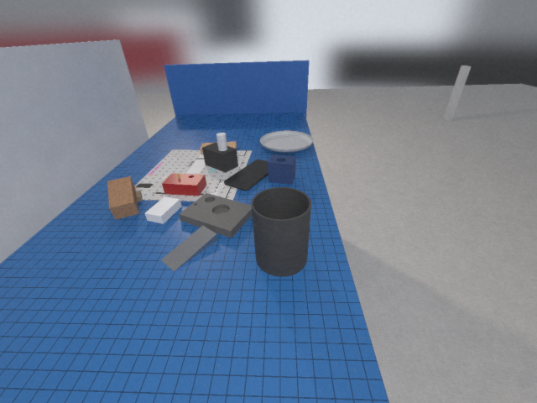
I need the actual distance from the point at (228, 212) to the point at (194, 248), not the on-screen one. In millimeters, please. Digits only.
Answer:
104
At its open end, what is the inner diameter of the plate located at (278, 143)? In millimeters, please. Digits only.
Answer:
174
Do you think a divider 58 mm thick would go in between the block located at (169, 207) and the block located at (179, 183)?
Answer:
No.
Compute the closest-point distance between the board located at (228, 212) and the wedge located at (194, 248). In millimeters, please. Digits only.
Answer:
5
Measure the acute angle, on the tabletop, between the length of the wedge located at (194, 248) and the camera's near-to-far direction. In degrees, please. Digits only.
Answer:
41
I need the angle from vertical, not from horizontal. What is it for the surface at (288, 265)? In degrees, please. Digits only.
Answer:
0
